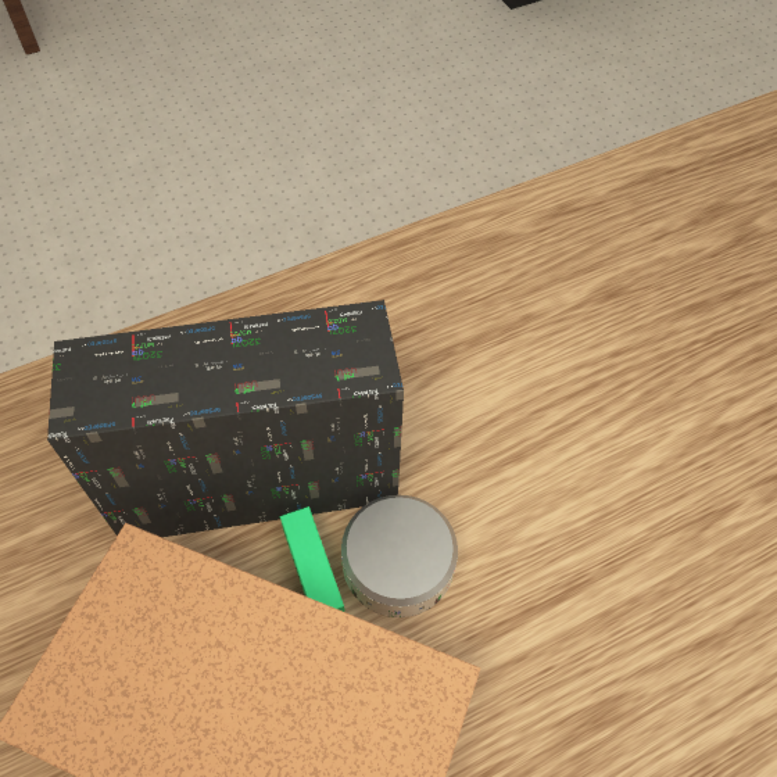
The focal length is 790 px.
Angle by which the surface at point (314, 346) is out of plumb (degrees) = 90
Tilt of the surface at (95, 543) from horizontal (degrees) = 0
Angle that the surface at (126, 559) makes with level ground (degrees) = 0
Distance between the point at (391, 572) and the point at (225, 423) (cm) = 16.7
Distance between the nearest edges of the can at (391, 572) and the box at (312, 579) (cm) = 0.9
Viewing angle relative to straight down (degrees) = 33
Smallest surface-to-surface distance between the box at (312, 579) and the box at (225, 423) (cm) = 0.5
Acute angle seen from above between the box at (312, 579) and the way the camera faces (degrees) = 22
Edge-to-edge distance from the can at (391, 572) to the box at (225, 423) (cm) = 0.7
